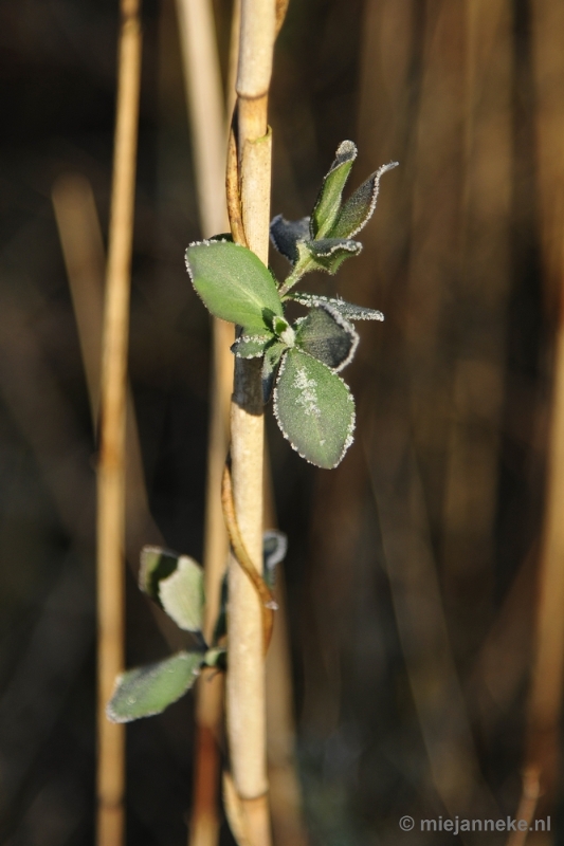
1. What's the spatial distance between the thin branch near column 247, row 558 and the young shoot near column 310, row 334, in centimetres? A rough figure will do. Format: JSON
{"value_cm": 5}
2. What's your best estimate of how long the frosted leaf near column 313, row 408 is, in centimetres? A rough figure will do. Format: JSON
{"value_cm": 2}
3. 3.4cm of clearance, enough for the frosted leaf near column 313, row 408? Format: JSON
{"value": true}
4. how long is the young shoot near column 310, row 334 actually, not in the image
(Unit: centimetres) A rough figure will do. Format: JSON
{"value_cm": 6}
